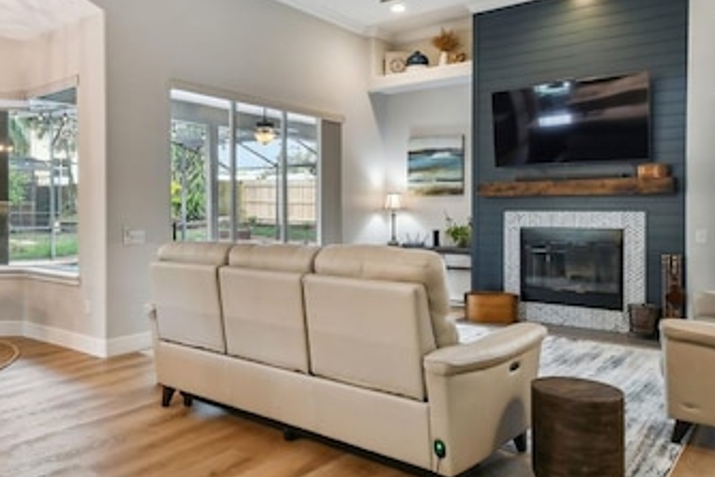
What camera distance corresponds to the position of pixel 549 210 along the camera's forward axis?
280 inches

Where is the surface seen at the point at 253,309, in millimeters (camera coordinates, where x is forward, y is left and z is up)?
(3391, 582, -382)

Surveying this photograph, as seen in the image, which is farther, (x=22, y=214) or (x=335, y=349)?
(x=22, y=214)

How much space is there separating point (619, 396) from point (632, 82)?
179 inches

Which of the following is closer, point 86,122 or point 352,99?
point 86,122

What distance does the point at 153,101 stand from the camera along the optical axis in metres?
5.47

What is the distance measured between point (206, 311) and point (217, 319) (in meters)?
0.10

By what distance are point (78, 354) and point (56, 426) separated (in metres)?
1.82

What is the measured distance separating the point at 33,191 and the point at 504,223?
17.1 feet

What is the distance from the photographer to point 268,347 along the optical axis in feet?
11.1

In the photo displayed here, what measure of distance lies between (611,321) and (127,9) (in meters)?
5.67

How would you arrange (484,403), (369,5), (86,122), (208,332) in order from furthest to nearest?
1. (369,5)
2. (86,122)
3. (208,332)
4. (484,403)

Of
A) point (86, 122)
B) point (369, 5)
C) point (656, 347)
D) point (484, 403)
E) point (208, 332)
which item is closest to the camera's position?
point (484, 403)

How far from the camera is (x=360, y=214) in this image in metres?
8.58

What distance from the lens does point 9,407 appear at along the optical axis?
12.6 ft

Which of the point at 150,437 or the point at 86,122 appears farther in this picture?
the point at 86,122

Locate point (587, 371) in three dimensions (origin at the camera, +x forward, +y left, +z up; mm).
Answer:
(5185, -1764, -1023)

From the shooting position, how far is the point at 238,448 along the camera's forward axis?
334cm

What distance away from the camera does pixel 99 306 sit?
5.19 metres

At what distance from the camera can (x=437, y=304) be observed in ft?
9.52

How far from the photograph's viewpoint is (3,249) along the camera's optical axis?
614 centimetres

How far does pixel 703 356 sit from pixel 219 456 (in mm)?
2543

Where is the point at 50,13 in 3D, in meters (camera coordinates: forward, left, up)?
(5.23, 2.78, 2.03)
